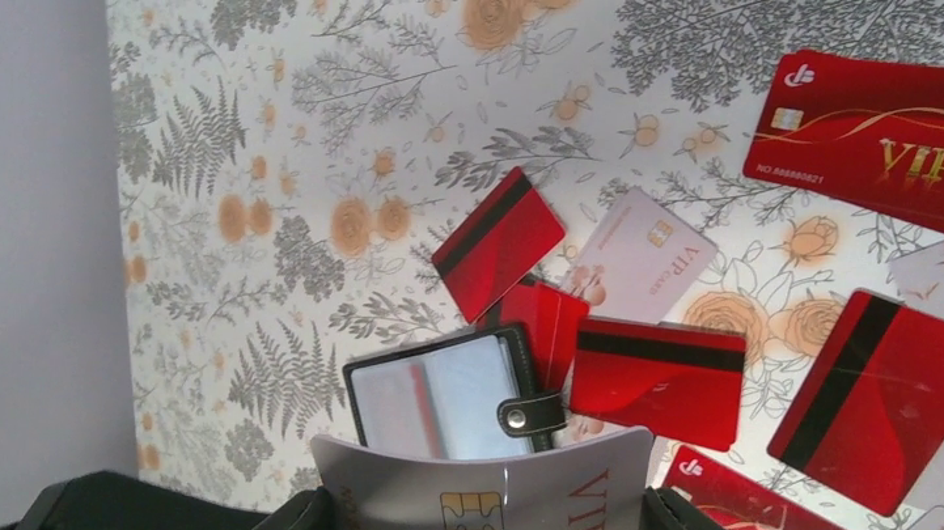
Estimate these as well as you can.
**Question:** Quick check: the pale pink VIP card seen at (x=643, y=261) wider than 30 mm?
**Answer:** Yes.

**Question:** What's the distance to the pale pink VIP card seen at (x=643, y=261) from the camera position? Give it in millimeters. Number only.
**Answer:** 287

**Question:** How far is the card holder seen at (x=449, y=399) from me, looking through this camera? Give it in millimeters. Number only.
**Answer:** 355

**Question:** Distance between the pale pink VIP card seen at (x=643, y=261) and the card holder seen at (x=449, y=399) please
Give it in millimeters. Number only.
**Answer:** 147

